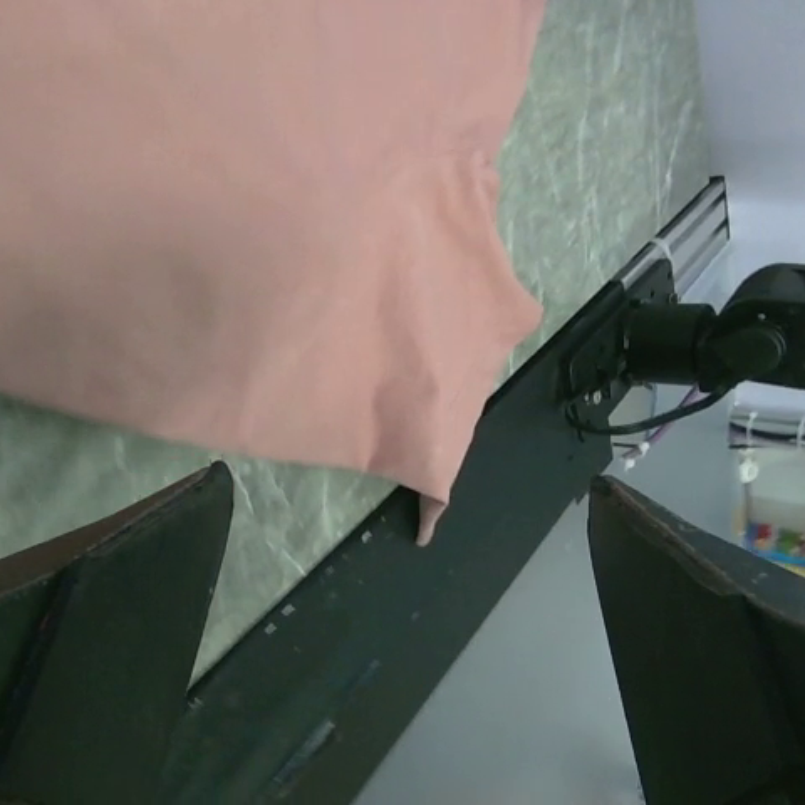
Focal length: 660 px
Measured at the fingertips, my distance to the dusty-pink cotton t-shirt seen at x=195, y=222 is 14 centimeters.
